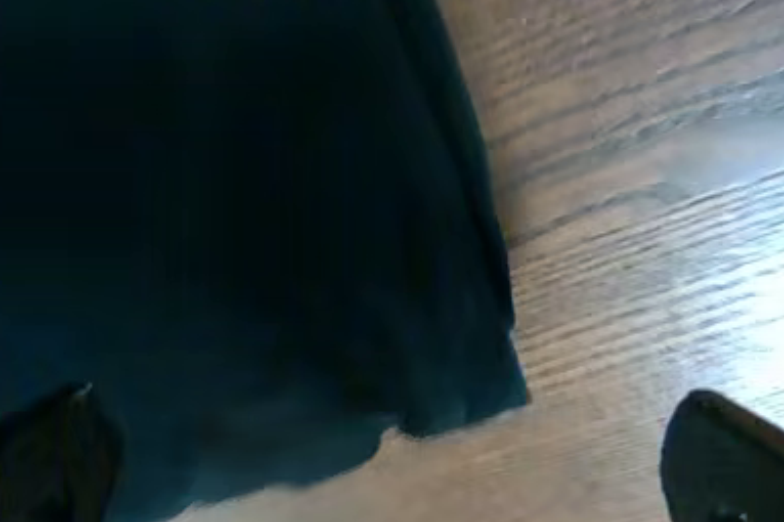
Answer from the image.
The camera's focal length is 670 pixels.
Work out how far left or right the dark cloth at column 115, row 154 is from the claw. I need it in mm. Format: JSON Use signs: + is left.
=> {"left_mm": 53}
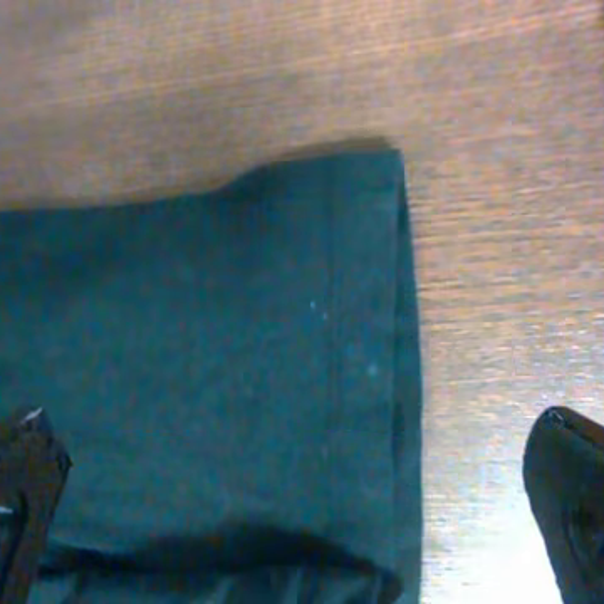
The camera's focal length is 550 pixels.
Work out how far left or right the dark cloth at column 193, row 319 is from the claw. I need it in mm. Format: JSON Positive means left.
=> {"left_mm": 40}
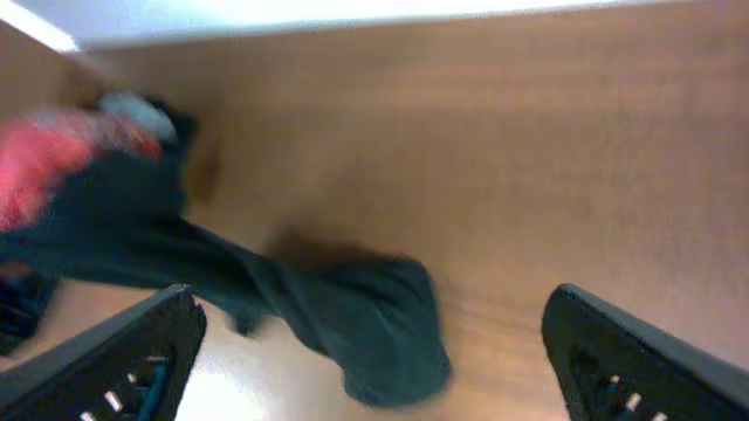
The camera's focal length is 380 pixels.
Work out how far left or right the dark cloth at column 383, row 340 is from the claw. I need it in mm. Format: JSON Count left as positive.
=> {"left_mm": -11}
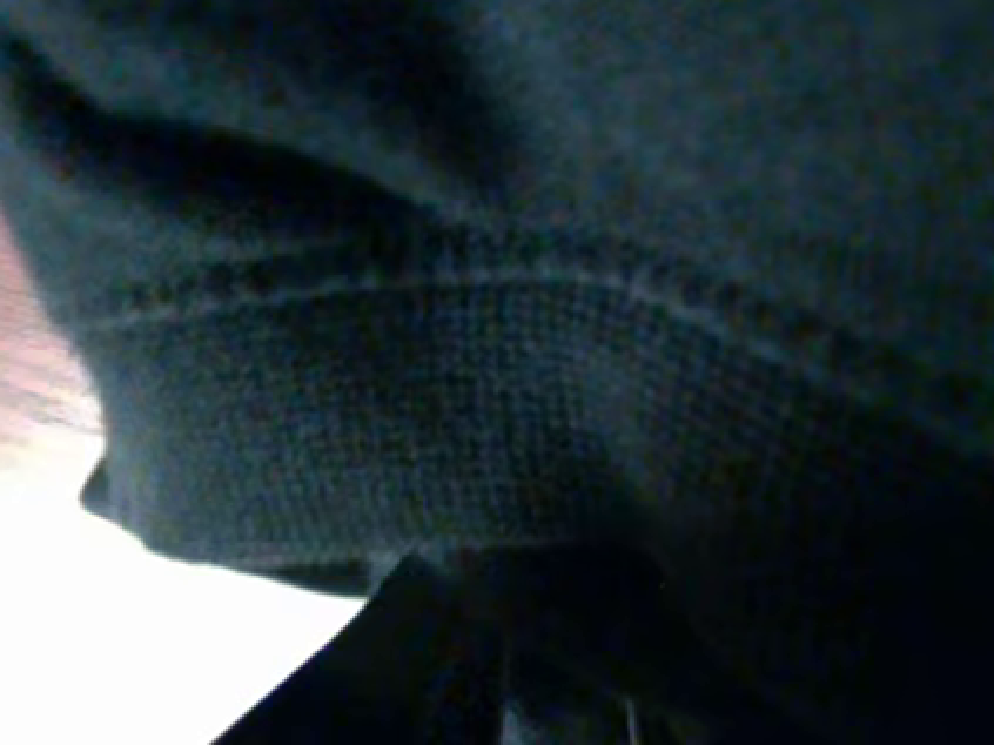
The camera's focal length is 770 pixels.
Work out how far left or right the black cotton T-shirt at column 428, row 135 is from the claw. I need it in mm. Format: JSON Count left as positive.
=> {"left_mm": 17}
